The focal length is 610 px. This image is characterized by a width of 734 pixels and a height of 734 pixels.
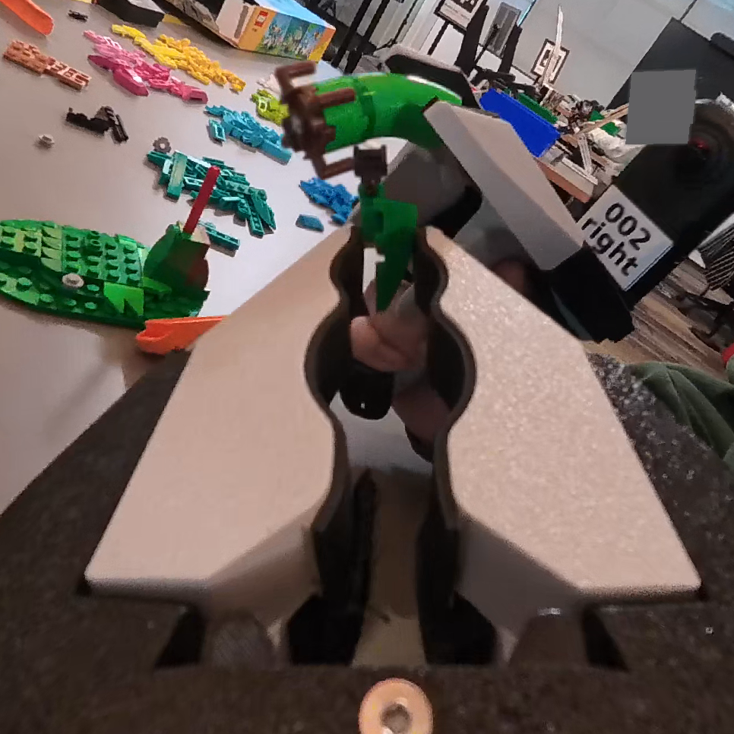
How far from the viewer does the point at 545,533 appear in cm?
7.1

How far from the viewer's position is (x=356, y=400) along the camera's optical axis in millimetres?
257

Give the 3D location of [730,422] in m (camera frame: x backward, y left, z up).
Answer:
(-0.306, -0.184, -0.026)

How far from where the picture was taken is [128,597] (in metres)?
0.067

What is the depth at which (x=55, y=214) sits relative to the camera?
0.967ft

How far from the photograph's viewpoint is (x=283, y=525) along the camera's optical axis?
0.237 ft

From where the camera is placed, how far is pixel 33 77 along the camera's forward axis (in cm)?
39.3

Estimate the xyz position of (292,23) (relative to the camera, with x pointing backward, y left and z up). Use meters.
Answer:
(-0.811, 0.102, 0.488)

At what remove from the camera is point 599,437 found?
0.267 ft

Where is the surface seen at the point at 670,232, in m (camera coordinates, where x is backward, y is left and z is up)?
(-0.242, -0.126, 0.057)

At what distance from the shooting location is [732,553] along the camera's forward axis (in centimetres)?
6.8

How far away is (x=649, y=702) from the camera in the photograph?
0.054 m

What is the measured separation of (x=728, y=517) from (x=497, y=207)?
0.328 feet
